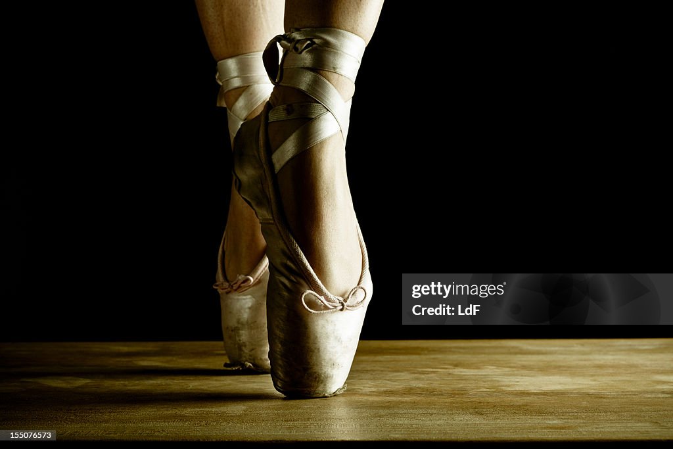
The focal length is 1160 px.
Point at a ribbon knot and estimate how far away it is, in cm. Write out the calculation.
Location: (335, 301)
Opposite edges: (301, 304), (366, 298)
Size in pixels = sqrt((366 - 301)^2 + (304 - 298)^2) = 65 px
Real size ≈ 4.9 cm
Depth = focal length * real size / size in pixels = 1160 * 4.9 / 65 = 87.4 cm
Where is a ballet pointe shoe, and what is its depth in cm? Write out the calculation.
Location: (292, 279)
Opposite edges: (298, 31), (309, 397)
Size in pixels = sqrt((309 - 298)^2 + (397 - 31)^2) = 366 px
Real size ≈ 28.2 cm
Depth = focal length * real size / size in pixels = 1160 * 28.2 / 366 = 89.4 cm
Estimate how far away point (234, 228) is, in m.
1.057
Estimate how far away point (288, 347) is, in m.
0.880
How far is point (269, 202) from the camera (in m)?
0.902
